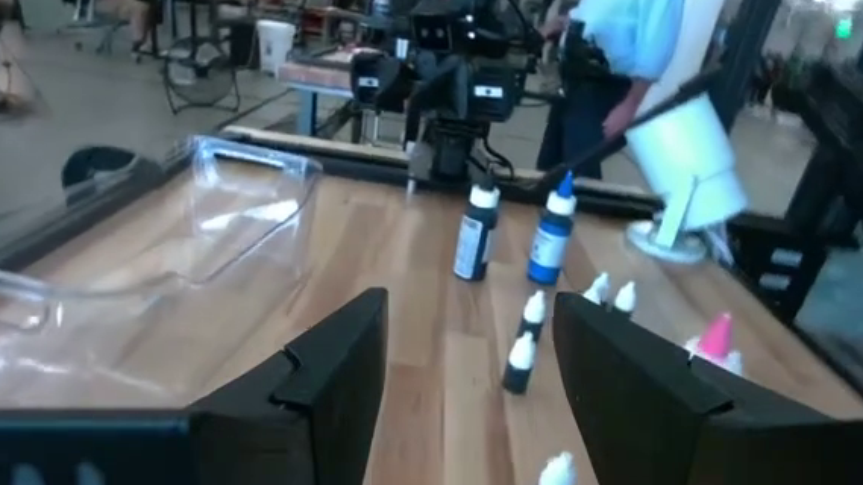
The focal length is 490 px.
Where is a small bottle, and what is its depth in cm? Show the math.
Pixel: (520, 356)
Opposite edges: (512, 393), (527, 333)
Apparent size = √((527 − 512)² + (393 − 333)²) = 62 px
Real size ≈ 4.7 cm
Distance = focal length × real size / apparent size = 490 × 4.7 / 62 = 37.1 cm
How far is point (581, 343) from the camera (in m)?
0.092
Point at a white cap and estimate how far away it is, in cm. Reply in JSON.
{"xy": [558, 476], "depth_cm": 25.9}
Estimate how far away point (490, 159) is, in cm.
76.8
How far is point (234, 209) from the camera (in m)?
0.589
